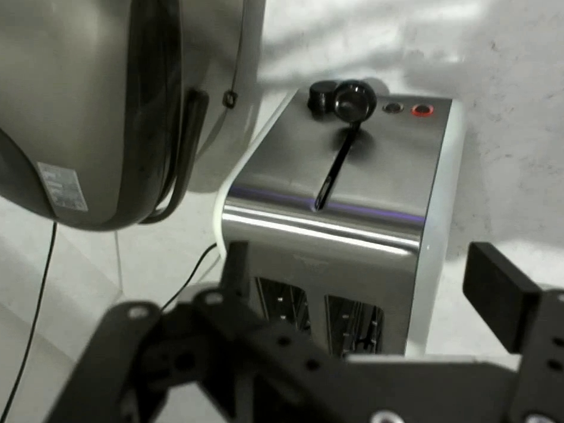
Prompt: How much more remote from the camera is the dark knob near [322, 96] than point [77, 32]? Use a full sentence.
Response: In this image, the dark knob near [322, 96] is behind point [77, 32] by roughly 12.0 centimetres.

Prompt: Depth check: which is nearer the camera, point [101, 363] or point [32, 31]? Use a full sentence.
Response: Looking at point [101, 363] and point [32, 31], what sits nearer the lens is point [101, 363].

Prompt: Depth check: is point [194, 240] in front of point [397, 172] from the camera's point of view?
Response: No

